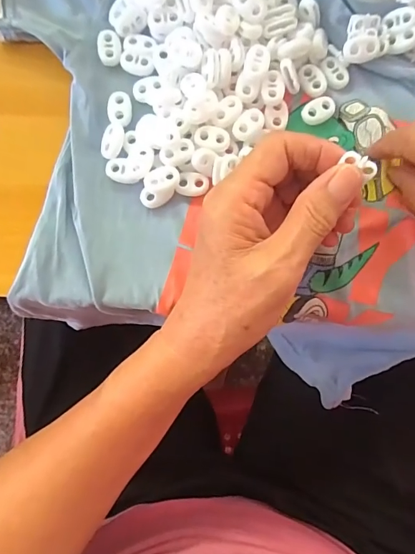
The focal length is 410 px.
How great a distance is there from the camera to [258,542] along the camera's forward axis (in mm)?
309

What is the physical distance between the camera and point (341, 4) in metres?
0.258

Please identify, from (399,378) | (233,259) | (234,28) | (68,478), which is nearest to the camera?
(233,259)

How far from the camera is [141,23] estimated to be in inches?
10.68

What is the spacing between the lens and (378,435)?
1.192ft

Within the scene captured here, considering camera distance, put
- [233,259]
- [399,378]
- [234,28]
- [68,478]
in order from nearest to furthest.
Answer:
[233,259], [68,478], [234,28], [399,378]

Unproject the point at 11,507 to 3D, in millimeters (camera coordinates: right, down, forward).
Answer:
(-109, 128, 232)

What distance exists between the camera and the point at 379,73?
10.70 inches

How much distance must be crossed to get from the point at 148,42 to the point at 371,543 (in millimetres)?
415

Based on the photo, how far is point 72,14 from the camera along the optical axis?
0.274 metres

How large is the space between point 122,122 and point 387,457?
1.124ft

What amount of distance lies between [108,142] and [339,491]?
341 millimetres

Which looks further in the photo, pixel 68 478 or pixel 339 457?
pixel 339 457

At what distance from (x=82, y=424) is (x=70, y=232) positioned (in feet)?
0.382

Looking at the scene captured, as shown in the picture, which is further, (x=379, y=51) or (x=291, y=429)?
(x=291, y=429)

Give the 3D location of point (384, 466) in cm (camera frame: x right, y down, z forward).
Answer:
(15.2, 16.2, 35.5)

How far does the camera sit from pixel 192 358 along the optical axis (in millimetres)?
216

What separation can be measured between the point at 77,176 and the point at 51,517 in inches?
7.90

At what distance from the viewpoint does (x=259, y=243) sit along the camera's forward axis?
0.668ft

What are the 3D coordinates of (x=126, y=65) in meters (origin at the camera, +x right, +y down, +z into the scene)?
(-0.053, -0.139, 0.271)

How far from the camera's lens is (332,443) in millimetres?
378

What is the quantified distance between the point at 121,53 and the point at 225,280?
0.175m

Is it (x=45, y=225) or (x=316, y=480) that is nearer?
(x=45, y=225)
